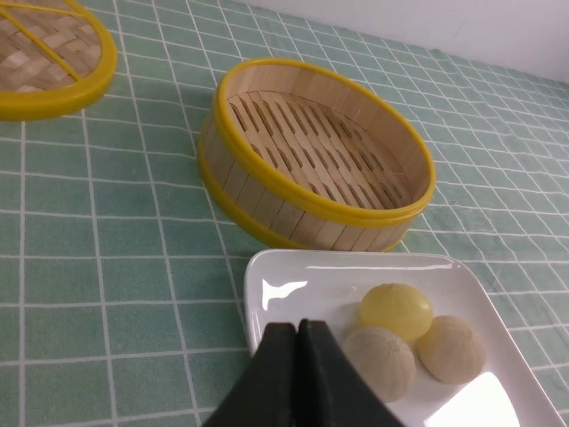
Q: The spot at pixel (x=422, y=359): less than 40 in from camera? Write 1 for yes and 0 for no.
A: 1
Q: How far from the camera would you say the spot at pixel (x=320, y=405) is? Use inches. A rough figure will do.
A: Approximately 3 in.
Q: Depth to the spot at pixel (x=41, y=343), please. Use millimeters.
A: Around 319 mm.
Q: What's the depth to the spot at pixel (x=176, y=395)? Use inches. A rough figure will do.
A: 13 in from the camera.
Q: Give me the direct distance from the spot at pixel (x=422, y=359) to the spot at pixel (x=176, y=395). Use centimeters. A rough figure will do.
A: approx 19 cm
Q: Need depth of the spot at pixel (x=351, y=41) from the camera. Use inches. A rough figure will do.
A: Close to 33 in.
